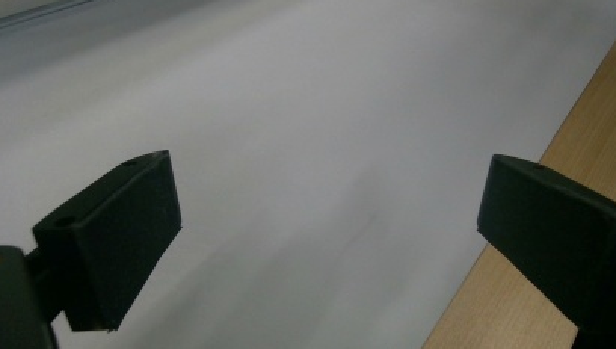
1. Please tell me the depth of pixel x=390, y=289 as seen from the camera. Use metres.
around 0.131 m
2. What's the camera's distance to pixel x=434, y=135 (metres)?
around 0.180 m
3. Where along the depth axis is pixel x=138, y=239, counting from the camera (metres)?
around 0.076 m
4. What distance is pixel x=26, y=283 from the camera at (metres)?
around 0.053 m
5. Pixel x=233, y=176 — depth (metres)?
around 0.146 m
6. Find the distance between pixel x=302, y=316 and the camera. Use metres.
around 0.120 m
